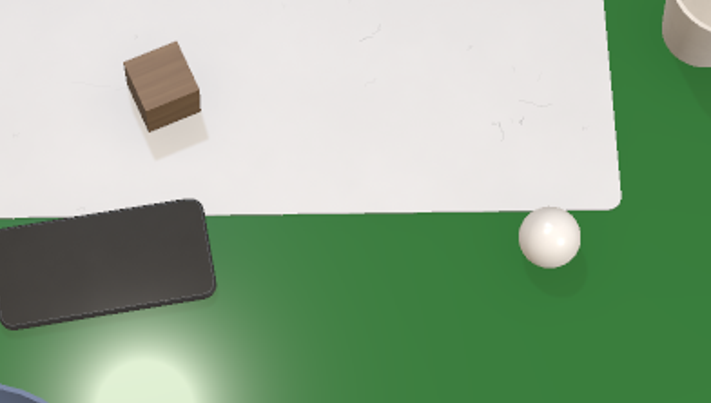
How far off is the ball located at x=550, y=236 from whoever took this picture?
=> 109.9cm.
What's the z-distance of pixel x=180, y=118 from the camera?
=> 114.8cm.
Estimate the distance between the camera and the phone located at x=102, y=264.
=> 110.5cm.
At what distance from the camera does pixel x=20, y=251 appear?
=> 110.4cm.
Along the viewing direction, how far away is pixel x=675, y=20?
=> 114.1cm.
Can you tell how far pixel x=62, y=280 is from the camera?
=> 109.9cm.
